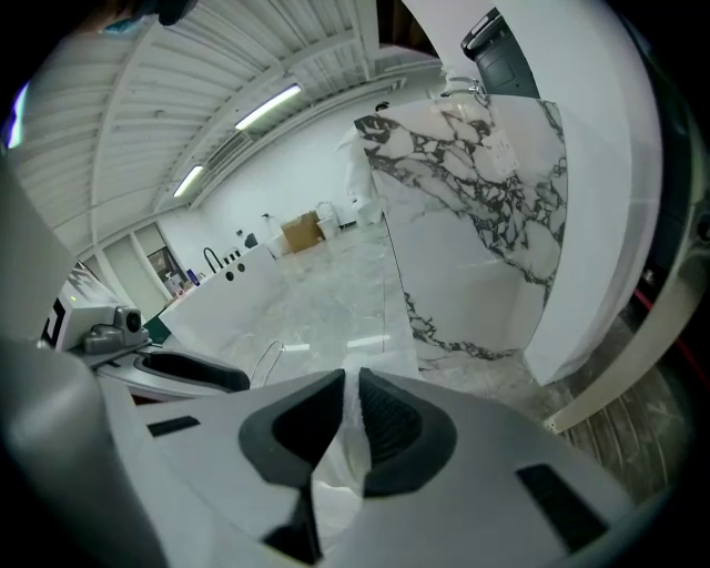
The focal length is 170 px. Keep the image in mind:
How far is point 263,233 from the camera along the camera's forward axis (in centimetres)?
396.2

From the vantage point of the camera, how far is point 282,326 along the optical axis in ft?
4.188

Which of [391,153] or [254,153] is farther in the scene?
[254,153]

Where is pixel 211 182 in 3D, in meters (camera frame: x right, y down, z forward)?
(-3.528, -2.631, 2.975)

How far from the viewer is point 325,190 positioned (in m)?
3.270

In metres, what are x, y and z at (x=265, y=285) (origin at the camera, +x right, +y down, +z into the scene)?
(-1.150, -0.042, 2.034)

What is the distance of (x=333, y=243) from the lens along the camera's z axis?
9.766 feet

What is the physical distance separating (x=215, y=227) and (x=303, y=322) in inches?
197.86

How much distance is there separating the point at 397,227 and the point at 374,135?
7.08 inches

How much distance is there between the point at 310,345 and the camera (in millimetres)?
980

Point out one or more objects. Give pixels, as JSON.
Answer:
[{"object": "towel", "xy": [346, 467]}]

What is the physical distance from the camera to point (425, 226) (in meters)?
0.313

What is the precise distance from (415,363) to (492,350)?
30.4 centimetres

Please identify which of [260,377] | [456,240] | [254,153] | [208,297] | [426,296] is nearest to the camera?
[456,240]

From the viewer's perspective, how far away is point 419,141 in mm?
227

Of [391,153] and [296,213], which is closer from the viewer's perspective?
[391,153]

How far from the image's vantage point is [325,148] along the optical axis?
2793mm

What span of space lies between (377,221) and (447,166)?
33.0cm
